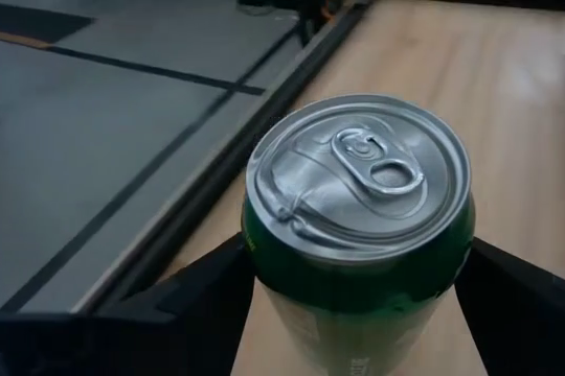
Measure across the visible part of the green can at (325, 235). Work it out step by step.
Real size: about 5.6 cm
Opposite edges: (245, 235), (472, 235)
Size in pixels = 472 - 245 = 227 px
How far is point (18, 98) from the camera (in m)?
2.005
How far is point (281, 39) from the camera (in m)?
2.248
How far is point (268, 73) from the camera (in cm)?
199.6
